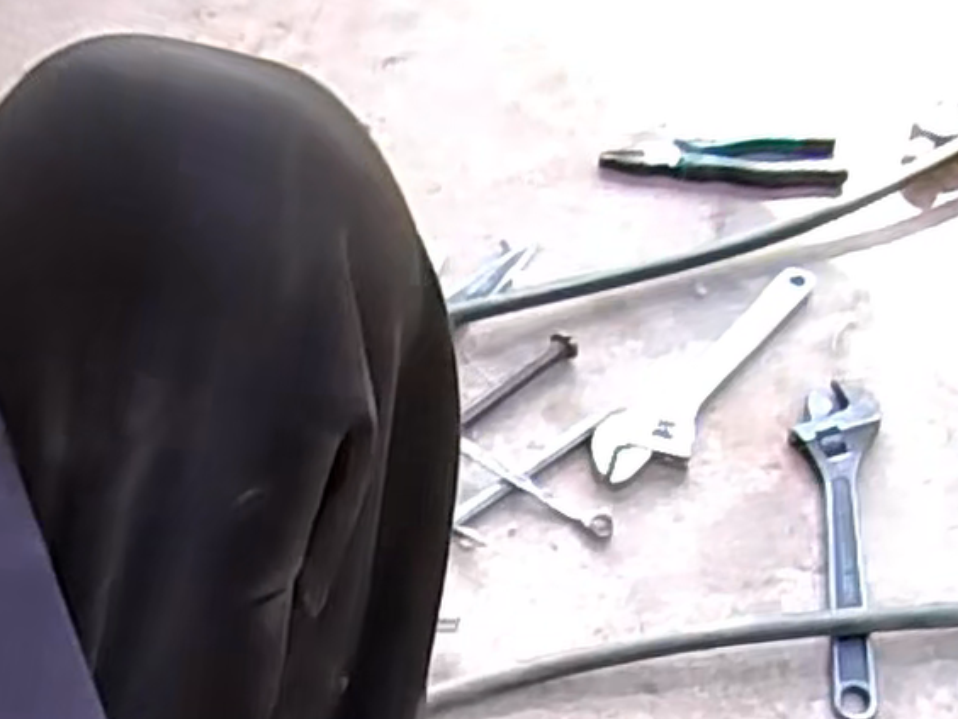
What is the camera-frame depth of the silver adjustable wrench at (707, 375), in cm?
85.4
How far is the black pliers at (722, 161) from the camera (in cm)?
98.4
